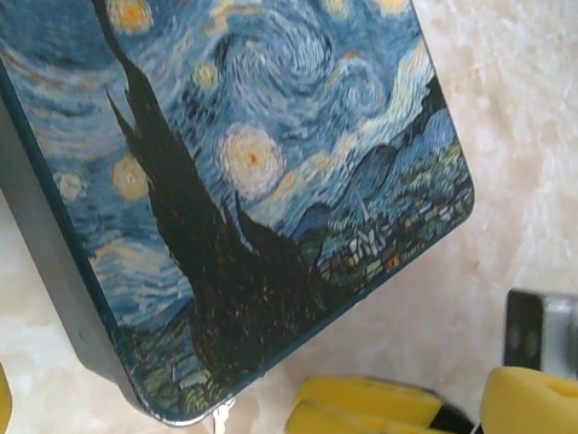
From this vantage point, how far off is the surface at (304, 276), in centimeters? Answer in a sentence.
Relative to the camera, the surface at (304, 276) sits at a depth of 15.6 cm.
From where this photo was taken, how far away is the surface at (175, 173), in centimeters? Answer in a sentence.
Measured from the camera, the surface at (175, 173) is 13.2 cm away.
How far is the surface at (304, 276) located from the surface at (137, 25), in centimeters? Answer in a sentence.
distance from the surface at (304, 276) to the surface at (137, 25) is roughly 9.1 cm
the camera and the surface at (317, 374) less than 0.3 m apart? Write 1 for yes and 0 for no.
1
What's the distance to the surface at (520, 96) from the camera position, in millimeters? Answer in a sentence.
The distance between the lens and the surface at (520, 96) is 424 mm.
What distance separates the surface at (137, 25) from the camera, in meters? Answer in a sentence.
The distance between the lens and the surface at (137, 25) is 0.129 m.
